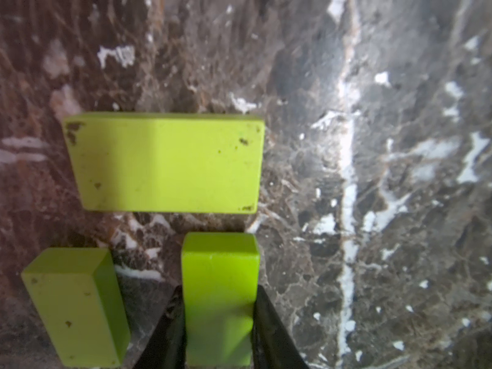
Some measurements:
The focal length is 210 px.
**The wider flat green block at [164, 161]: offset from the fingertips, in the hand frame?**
Approximately 0.7 inches left, 2.5 inches up and 0.1 inches back.

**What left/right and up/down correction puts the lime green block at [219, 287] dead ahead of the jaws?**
Slide 0.0 inches left and 0.7 inches up.

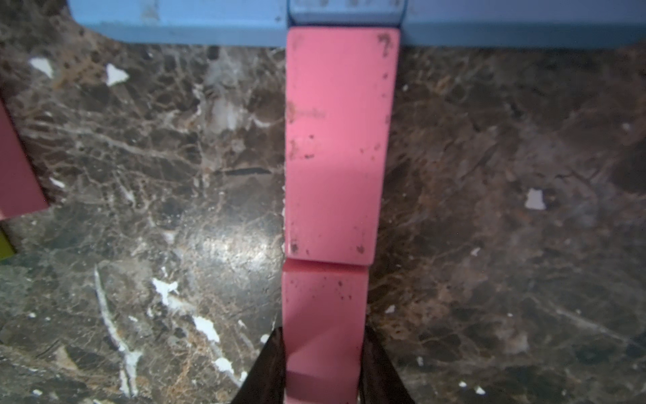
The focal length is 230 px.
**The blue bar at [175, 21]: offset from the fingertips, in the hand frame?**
Approximately 1.5 inches left, 4.0 inches up and 0.4 inches forward.

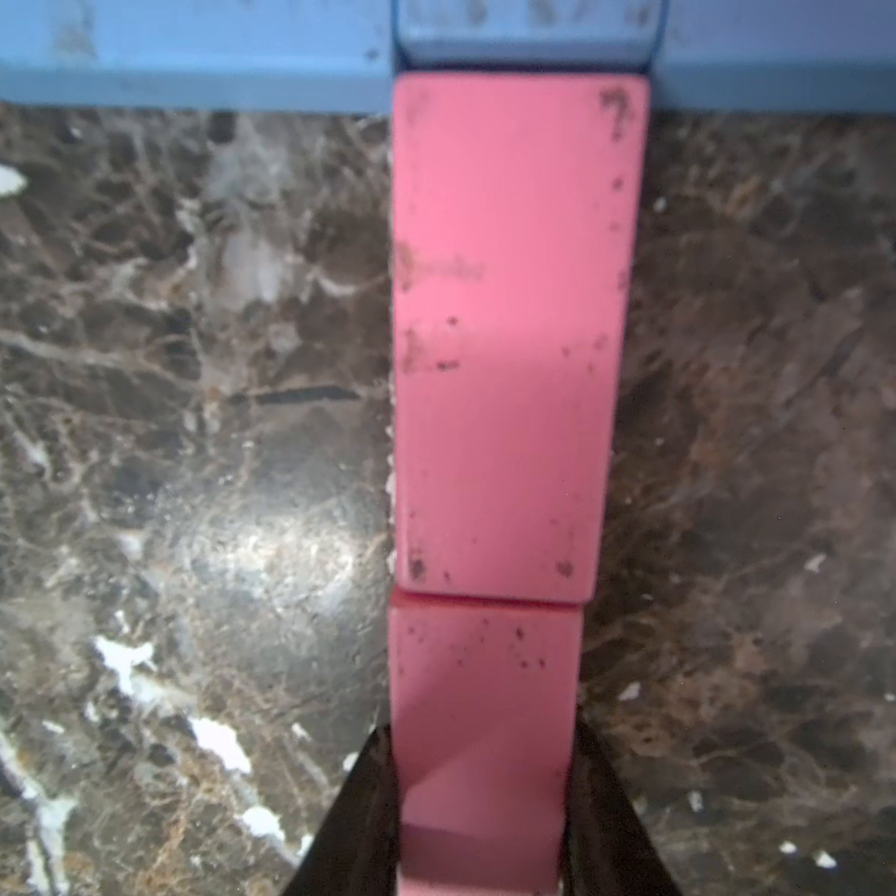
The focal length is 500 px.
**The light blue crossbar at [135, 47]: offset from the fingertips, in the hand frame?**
Approximately 1.5 inches left, 4.0 inches up and 0.3 inches forward.

